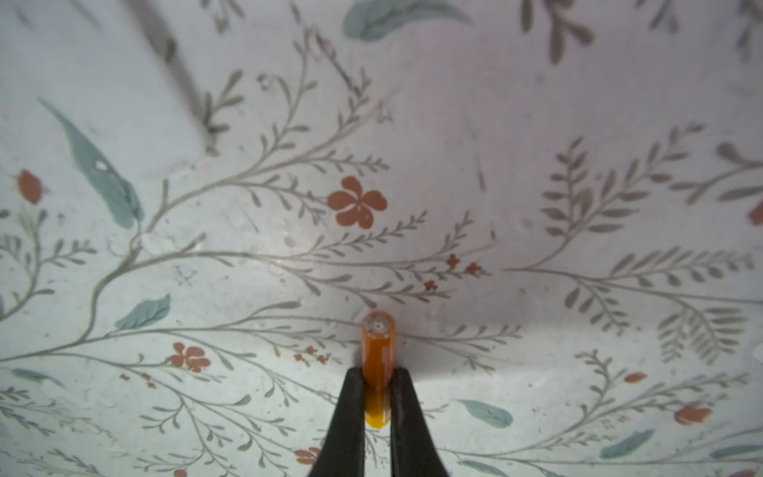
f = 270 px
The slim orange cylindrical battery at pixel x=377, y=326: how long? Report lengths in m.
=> 0.028 m
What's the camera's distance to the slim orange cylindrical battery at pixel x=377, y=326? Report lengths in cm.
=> 8.5 cm
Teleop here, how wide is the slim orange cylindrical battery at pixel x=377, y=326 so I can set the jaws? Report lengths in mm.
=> 10 mm
